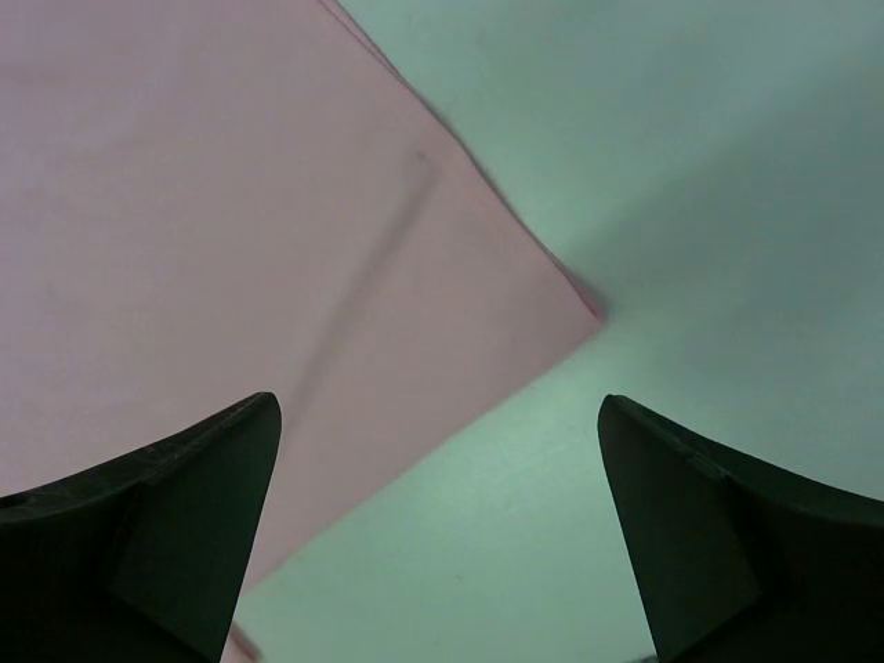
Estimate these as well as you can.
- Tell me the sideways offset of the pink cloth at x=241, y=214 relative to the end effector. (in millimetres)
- 120 mm left
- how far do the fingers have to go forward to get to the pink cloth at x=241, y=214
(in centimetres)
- 19.0 cm
